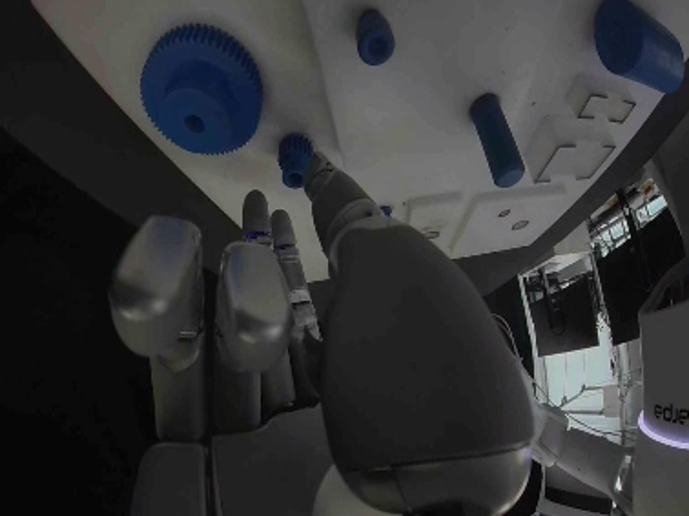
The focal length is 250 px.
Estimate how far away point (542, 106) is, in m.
0.114
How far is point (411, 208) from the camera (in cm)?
20.9
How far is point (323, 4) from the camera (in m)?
0.069
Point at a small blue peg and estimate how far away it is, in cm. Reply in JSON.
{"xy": [294, 157], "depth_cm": 13.4}
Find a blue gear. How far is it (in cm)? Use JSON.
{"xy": [197, 90], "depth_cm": 8.3}
